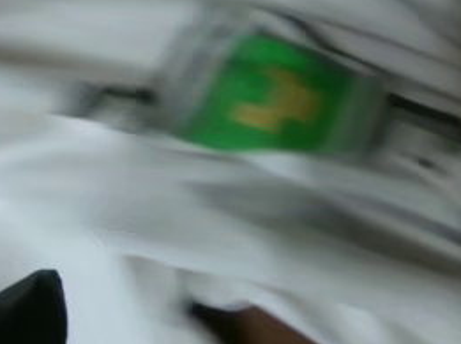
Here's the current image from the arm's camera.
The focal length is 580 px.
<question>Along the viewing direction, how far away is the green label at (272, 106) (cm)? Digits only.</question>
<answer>22.4</answer>
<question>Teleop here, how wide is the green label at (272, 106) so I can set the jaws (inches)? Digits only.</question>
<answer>2.1</answer>
